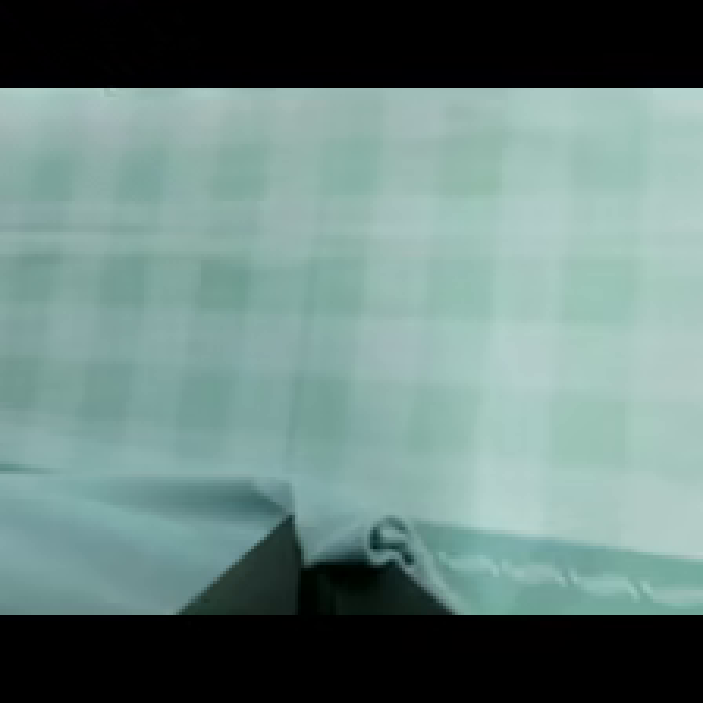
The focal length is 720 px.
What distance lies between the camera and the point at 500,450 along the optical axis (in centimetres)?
40.5

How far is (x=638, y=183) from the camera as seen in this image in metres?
0.403

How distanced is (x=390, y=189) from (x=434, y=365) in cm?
11.8

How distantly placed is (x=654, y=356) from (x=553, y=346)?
0.052 meters

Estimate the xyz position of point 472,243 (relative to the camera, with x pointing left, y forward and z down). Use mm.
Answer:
(-101, 435, -89)

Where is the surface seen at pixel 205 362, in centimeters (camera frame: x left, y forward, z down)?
(6.5, 47.2, -1.8)

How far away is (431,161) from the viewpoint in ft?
1.468

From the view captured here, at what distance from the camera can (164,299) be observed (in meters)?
0.489

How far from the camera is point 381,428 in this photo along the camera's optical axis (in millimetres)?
429

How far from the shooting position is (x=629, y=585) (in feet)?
1.215

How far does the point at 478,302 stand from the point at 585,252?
0.064 metres

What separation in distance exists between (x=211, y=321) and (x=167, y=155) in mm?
128

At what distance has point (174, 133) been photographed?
50.6 centimetres

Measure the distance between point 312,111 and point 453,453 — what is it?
0.246m

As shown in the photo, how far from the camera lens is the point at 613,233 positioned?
1.325 ft

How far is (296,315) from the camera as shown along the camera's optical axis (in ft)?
1.527

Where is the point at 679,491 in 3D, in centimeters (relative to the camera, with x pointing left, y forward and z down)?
(-19.3, 37.3, 5.2)

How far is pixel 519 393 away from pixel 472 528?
0.265 ft
